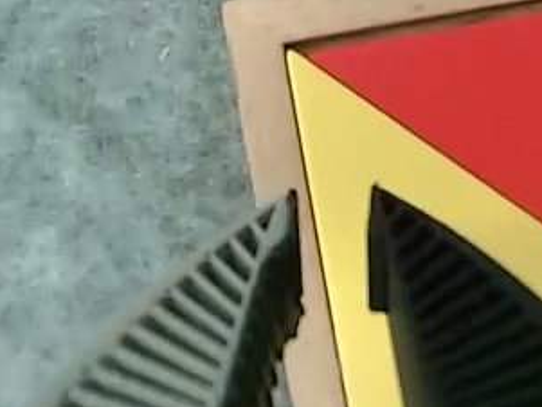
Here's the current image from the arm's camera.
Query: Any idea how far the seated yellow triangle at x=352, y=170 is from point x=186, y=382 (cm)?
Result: 6.5
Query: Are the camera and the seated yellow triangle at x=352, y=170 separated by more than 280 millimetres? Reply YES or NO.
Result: NO.
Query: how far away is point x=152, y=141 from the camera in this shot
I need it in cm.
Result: 16.2
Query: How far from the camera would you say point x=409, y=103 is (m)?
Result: 0.147
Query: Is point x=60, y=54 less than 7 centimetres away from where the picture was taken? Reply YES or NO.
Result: NO.
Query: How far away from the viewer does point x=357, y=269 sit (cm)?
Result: 15.1
